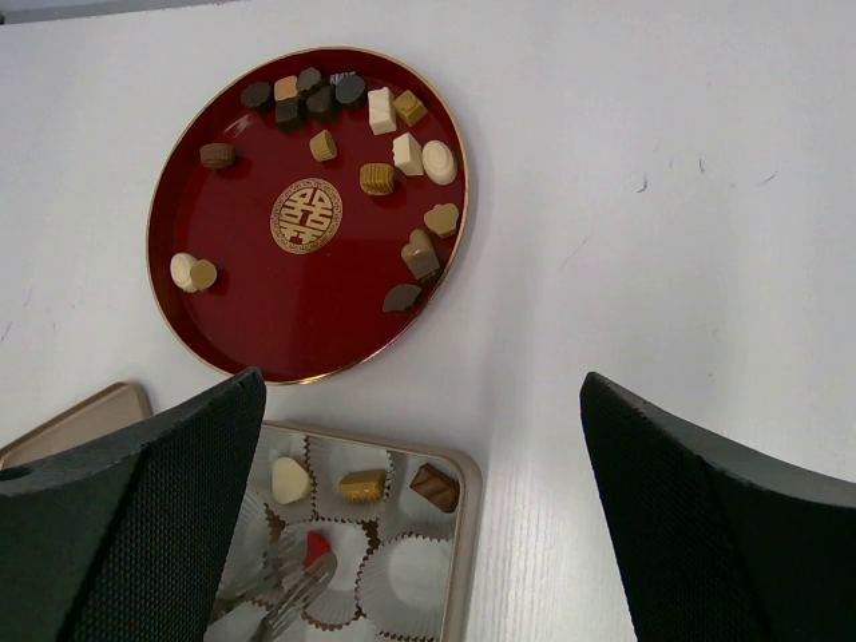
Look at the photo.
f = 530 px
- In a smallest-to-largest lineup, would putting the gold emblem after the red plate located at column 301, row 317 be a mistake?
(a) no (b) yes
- (b)
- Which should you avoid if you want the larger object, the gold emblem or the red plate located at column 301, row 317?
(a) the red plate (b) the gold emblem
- (b)
